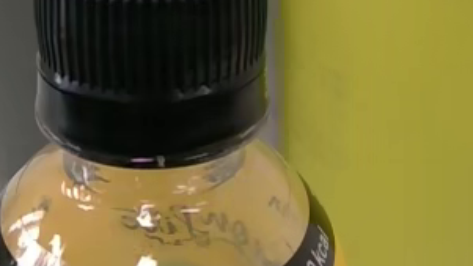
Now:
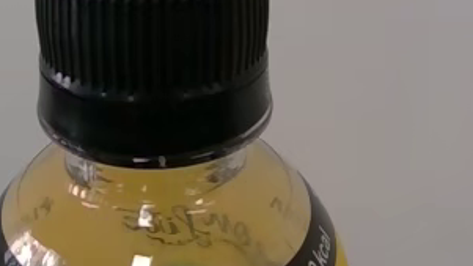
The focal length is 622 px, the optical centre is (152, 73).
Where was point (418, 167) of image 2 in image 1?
out of view
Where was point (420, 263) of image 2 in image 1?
out of view
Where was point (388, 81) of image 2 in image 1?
out of view
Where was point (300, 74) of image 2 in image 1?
out of view
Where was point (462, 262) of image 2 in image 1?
out of view
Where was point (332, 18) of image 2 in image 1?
out of view
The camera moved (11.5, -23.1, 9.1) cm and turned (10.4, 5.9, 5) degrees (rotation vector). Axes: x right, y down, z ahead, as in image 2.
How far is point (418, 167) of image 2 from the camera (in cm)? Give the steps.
Match in image 1: out of view, so can't triangulate
Depth by eye ≈ 20.9 cm
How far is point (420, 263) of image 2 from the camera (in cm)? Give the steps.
Match in image 1: out of view, so can't triangulate
Depth by eye ≈ 21.9 cm
